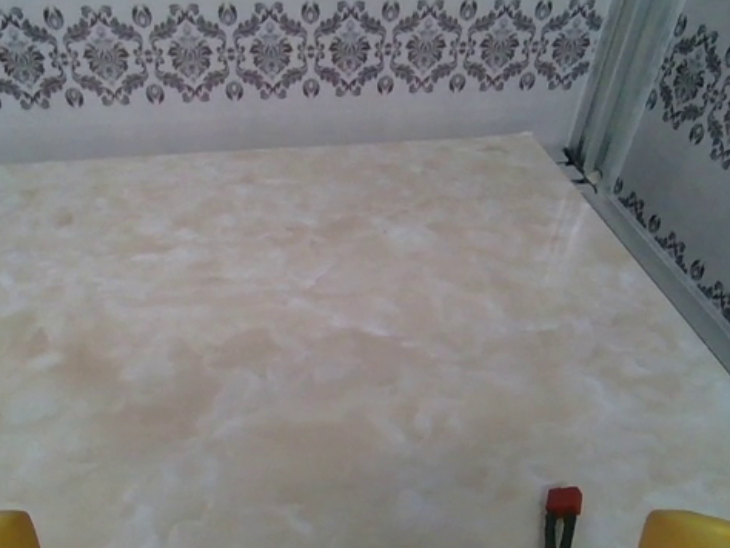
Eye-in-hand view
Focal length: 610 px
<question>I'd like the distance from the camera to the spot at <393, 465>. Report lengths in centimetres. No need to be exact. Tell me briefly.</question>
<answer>Along the camera's viewing axis, the spot at <393, 465> is 27 centimetres out.</answer>
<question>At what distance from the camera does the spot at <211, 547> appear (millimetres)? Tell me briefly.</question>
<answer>Along the camera's viewing axis, the spot at <211, 547> is 235 millimetres out.</answer>
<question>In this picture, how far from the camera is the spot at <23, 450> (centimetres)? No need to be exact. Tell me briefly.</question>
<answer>The range from the camera to the spot at <23, 450> is 26 centimetres.</answer>
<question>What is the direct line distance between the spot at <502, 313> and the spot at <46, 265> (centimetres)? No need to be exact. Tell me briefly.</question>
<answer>Straight-line distance, the spot at <502, 313> to the spot at <46, 265>: 28 centimetres.</answer>
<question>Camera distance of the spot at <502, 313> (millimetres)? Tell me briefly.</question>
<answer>The distance between the lens and the spot at <502, 313> is 355 millimetres.</answer>
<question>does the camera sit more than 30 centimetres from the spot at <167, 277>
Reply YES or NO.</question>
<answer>YES.</answer>
